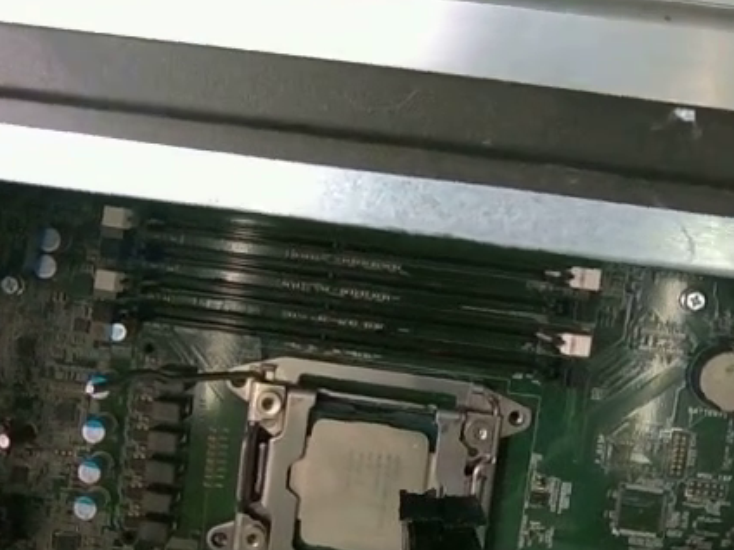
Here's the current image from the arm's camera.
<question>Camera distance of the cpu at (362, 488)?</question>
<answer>0.228 metres</answer>
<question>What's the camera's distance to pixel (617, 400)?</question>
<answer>0.227 metres</answer>
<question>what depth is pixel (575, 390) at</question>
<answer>0.228 metres</answer>
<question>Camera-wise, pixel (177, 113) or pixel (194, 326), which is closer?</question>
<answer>Pixel (177, 113)</answer>
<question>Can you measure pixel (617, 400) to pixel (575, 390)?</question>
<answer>0.014 metres</answer>
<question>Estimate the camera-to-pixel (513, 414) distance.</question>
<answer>0.232 metres</answer>
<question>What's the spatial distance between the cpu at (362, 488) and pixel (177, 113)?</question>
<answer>0.173 metres</answer>
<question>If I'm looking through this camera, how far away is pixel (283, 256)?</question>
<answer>0.234 metres</answer>
